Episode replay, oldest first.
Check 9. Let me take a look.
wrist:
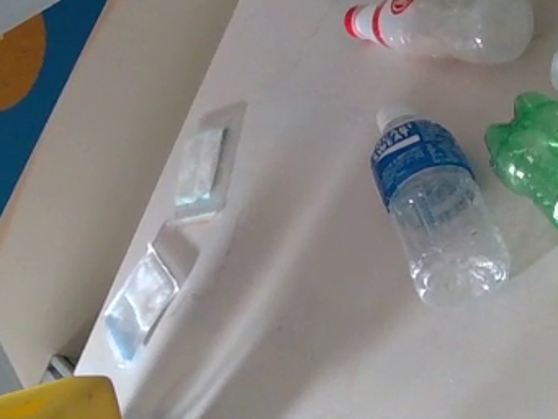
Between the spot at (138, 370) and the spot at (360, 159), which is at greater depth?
The spot at (138, 370) is more distant.

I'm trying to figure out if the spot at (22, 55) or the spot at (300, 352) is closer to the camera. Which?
The spot at (300, 352) is closer.

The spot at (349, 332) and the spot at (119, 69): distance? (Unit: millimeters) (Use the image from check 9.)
Approximately 489 millimetres.

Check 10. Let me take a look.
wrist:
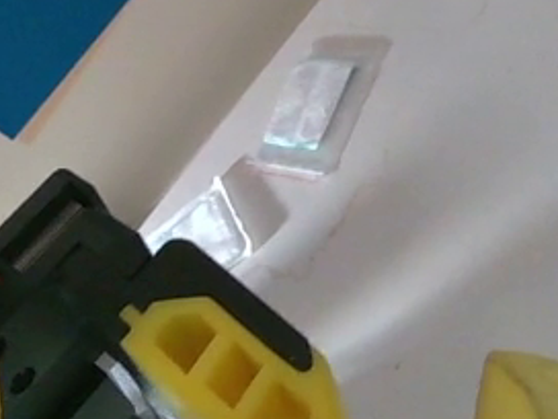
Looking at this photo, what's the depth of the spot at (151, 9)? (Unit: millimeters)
Close to 737 millimetres.

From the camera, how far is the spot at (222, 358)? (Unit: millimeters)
Roughly 165 millimetres from the viewpoint.

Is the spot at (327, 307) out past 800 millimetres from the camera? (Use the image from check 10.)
No

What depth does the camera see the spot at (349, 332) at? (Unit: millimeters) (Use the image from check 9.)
Depth: 485 millimetres.

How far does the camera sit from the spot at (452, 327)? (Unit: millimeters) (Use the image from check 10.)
It's roughly 522 millimetres from the lens.

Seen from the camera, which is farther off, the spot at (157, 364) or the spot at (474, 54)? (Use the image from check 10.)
I think the spot at (474, 54).

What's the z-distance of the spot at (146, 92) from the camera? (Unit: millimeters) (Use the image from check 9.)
Roughly 838 millimetres from the viewpoint.

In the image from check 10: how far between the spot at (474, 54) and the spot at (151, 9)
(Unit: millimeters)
Estimated: 303 millimetres.

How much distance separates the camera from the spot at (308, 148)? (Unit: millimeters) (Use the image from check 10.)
The depth is 670 millimetres.

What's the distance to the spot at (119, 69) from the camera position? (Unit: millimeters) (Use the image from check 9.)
About 814 millimetres from the camera.

